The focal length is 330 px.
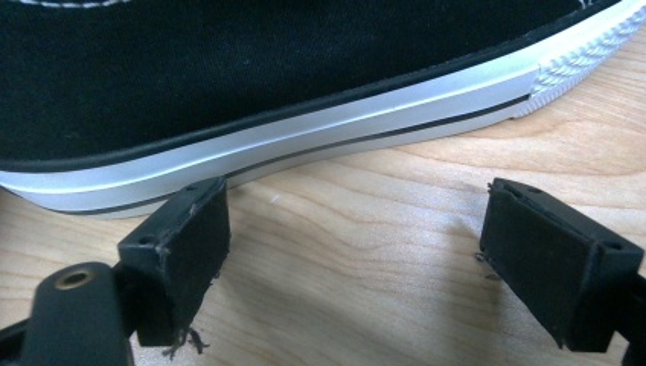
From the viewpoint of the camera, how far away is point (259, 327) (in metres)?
0.091

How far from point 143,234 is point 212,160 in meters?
0.032

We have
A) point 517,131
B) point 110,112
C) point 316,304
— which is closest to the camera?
point 110,112

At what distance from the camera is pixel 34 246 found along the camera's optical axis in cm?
10.2

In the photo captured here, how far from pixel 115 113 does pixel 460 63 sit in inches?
3.51

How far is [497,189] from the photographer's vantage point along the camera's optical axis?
0.266 ft

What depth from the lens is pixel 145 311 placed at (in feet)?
0.203

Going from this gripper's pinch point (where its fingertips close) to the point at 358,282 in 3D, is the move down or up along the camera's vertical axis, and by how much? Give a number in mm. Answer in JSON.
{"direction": "down", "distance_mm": 22}

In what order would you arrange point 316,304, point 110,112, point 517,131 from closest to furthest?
1. point 110,112
2. point 316,304
3. point 517,131

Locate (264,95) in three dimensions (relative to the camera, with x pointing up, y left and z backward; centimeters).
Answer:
(2.2, 1.4, -8.2)

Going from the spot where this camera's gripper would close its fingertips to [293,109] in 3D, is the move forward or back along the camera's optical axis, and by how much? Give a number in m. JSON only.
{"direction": "back", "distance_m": 0.026}

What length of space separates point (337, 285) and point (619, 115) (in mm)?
123

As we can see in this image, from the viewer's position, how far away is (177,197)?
0.080m

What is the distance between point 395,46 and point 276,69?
0.106 feet

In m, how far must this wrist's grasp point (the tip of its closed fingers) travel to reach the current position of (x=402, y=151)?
0.026

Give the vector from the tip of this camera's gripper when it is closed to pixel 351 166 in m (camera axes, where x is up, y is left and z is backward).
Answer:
(0.012, -0.001, -0.001)

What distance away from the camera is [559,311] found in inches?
2.55

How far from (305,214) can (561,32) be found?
94mm

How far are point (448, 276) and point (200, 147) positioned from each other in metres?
0.078

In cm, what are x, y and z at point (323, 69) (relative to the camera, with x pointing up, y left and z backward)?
(2.9, 0.0, -8.4)

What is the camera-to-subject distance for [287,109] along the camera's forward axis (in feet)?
0.281

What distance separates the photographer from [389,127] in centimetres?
10.3

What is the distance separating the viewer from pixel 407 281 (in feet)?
0.315

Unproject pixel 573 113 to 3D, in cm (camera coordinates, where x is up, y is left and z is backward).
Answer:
(2.6, -9.4, -12.3)

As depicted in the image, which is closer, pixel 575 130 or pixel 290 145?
pixel 290 145

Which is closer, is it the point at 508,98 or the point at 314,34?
the point at 314,34

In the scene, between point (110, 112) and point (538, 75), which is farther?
point (538, 75)
